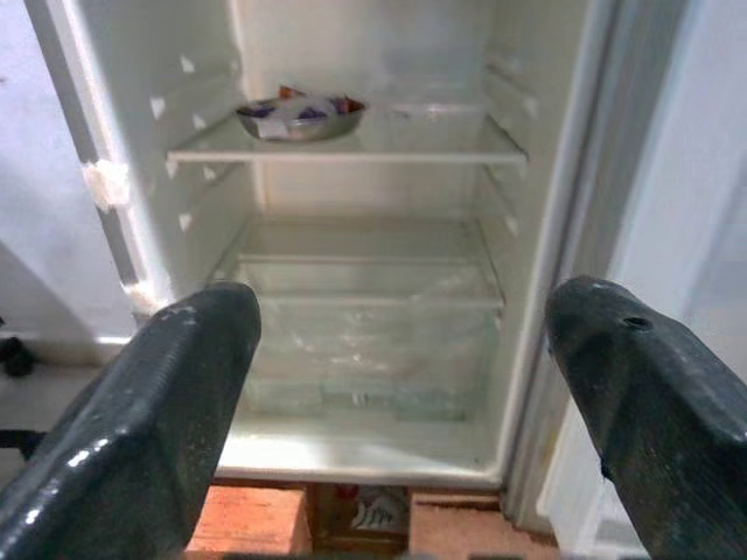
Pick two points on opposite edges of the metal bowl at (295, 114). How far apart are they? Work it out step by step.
Actual size ≈ 13.7 cm
Endpoints: (237, 114), (362, 114)
Apparent size = 362 - 237 = 125 px
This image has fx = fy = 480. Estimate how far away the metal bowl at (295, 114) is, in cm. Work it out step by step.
Depth = focal length × actual size / apparent size = 480 × 13.7 / 125 = 52.6 cm
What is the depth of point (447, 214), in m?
0.789
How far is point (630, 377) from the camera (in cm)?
7.3
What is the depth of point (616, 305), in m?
0.082
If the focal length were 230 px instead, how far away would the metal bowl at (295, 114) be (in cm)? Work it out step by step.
Depth = focal length × actual size / apparent size = 230 × 13.7 / 125 = 25.2 cm
